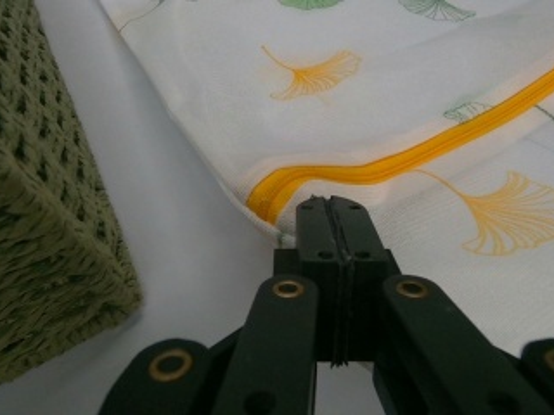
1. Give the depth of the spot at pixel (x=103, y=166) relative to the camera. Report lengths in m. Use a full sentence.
The z-distance from the camera to the spot at pixel (x=103, y=166) is 0.18 m.
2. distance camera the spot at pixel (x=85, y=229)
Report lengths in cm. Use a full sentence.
The camera sees the spot at pixel (x=85, y=229) at a depth of 11 cm.
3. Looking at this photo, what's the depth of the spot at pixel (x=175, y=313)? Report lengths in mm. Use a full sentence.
The range from the camera to the spot at pixel (x=175, y=313) is 132 mm.
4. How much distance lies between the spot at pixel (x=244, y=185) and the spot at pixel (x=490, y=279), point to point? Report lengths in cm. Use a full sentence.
A straight line from the spot at pixel (x=244, y=185) to the spot at pixel (x=490, y=279) would be 10 cm long.
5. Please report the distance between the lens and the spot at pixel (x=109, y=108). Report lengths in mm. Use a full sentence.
The camera is separated from the spot at pixel (x=109, y=108) by 200 mm.
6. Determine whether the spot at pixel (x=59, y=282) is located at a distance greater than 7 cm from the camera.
Yes
